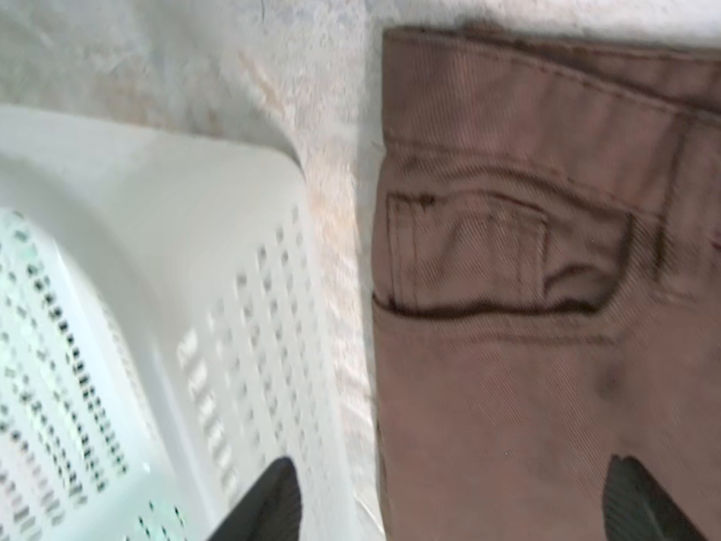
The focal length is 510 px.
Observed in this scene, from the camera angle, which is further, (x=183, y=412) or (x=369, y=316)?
(x=369, y=316)

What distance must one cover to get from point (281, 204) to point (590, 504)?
17.2 centimetres

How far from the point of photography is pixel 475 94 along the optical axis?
15.0 centimetres

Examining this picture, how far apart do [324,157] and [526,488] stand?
0.162m

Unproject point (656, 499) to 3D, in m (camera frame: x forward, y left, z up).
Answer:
(0.082, -0.049, -0.035)

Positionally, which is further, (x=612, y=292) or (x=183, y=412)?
(x=612, y=292)

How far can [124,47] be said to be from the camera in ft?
0.791

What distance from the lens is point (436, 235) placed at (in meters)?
0.188

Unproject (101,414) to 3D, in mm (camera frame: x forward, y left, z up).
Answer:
(412, 175, -90)

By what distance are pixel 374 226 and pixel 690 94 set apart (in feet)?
0.378

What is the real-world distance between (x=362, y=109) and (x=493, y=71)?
6.2 centimetres

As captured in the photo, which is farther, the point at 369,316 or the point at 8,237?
the point at 8,237

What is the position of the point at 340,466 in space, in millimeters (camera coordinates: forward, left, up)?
(295, 7, -96)

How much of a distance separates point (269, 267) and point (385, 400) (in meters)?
0.088

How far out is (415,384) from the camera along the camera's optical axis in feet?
0.750

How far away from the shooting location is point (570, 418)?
0.654ft

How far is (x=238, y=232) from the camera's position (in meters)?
0.174

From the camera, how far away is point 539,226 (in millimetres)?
169

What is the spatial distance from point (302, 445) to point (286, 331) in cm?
5.5

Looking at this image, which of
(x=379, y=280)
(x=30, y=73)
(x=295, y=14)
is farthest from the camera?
(x=30, y=73)

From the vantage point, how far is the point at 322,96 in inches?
7.81

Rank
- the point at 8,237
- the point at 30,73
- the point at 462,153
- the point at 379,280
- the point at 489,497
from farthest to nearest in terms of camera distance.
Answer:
the point at 8,237 > the point at 30,73 > the point at 489,497 > the point at 379,280 > the point at 462,153

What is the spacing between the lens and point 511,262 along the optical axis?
0.596 feet
